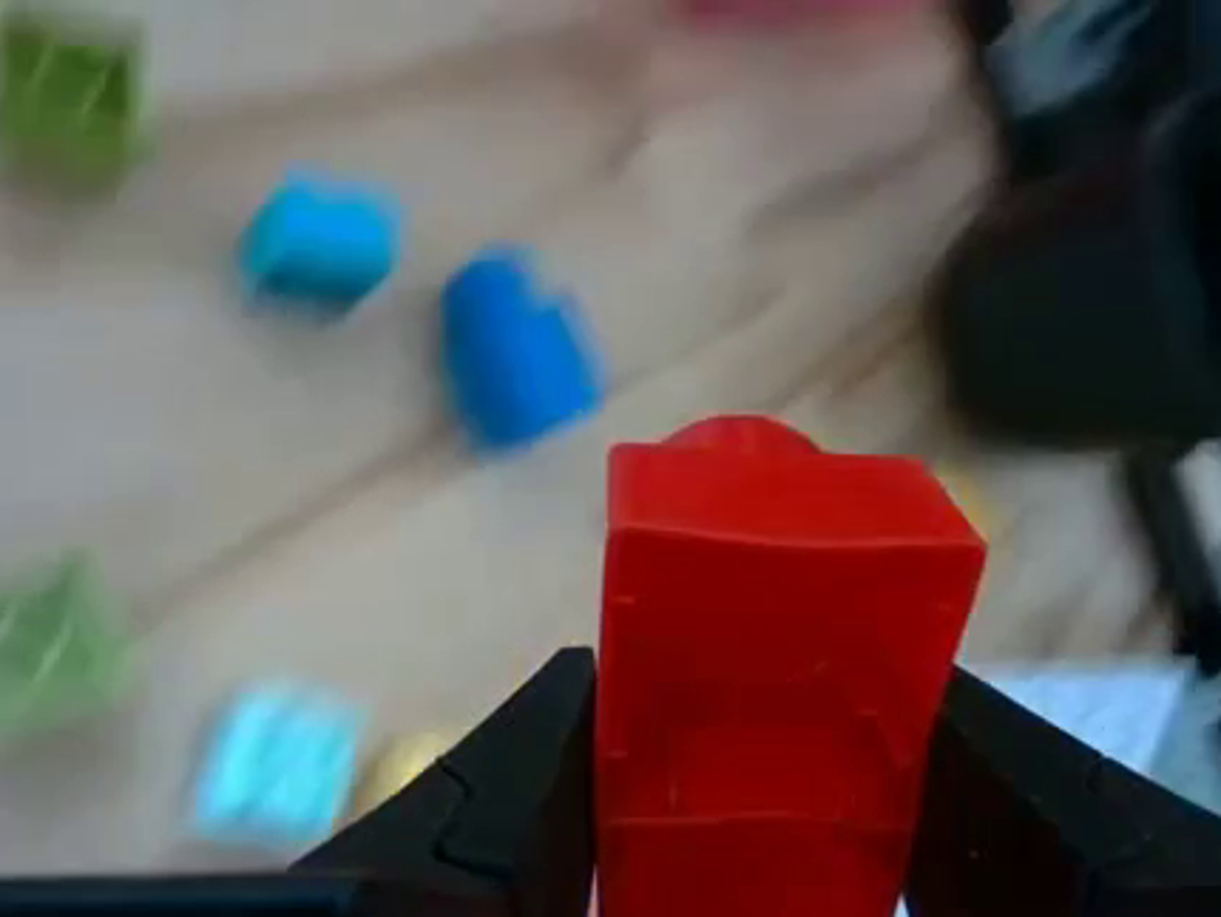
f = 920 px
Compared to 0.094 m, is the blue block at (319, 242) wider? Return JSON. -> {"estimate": false}
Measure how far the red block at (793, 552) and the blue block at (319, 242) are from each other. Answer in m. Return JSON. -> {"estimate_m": 0.210}
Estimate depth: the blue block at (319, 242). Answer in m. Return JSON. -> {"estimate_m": 0.243}
